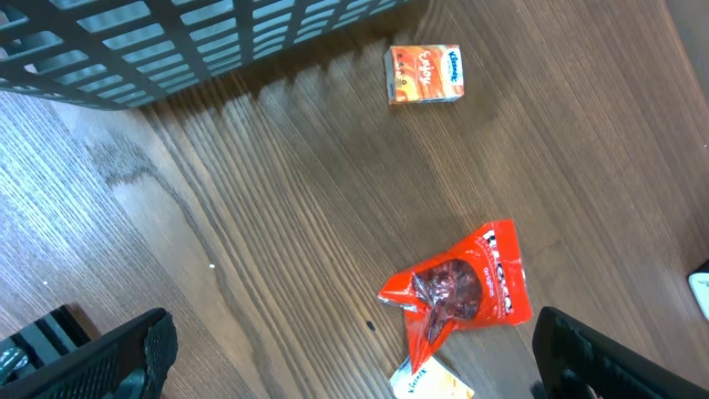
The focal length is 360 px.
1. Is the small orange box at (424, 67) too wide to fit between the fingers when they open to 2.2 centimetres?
Yes
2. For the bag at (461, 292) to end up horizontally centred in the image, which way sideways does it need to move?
left
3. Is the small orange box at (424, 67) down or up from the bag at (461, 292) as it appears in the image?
up
